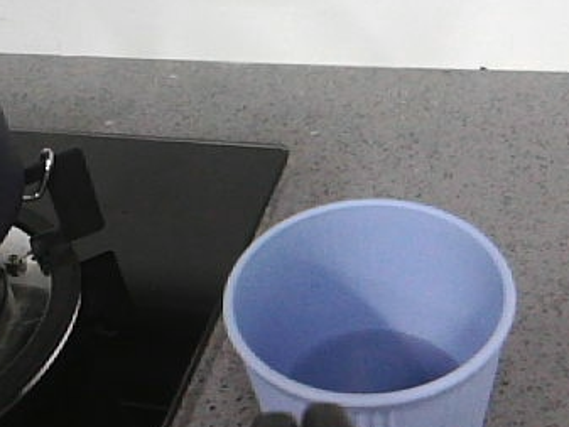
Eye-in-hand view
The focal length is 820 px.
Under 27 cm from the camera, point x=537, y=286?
no
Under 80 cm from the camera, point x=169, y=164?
yes
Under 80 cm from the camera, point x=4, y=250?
yes
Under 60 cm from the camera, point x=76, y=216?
yes
